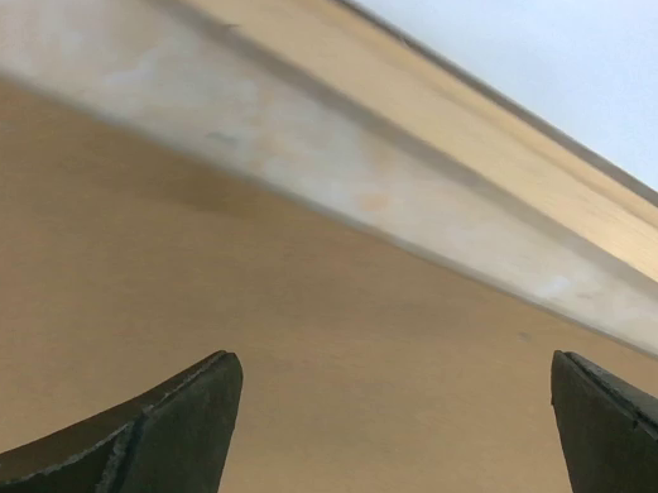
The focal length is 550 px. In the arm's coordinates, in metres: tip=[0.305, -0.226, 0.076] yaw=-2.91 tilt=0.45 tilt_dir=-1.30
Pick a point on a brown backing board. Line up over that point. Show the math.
Brown backing board: pixel (71, 259)
Spot straight below the gripper: (397, 277)
Gap right in the picture ≈ -0.121 m
Gap up in the picture ≈ 0.007 m
Picture right, in the arm's axes = (cos(yaw), sin(yaw)) = (cos(-2.91), sin(-2.91)) = (-0.973, -0.230)
Picture up, in the arm's axes = (-sin(yaw), cos(yaw)) = (0.230, -0.973)
Move = gap right · picture right + gap up · picture up = -0.121 · (-0.973, -0.230) + 0.007 · (0.230, -0.973) = (0.119, 0.021) m
Target = tip + move = (0.305, -0.226) + (0.119, 0.021) = (0.424, -0.205) m
Length of the move = √(0.119² + 0.021²) = 0.121 m
Lined up before the move (within 0.02 m)? 0.121 ≥ 0.02, so no
